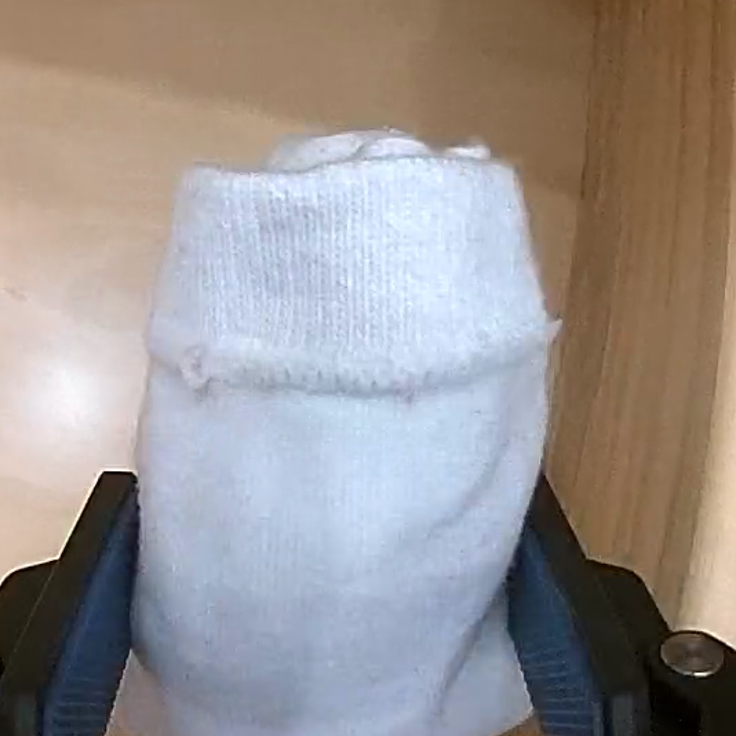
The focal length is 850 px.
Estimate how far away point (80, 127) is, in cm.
16.8
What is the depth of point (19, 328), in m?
0.16
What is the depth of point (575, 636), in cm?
8.1
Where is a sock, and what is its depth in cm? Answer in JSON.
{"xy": [343, 412], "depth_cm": 8.9}
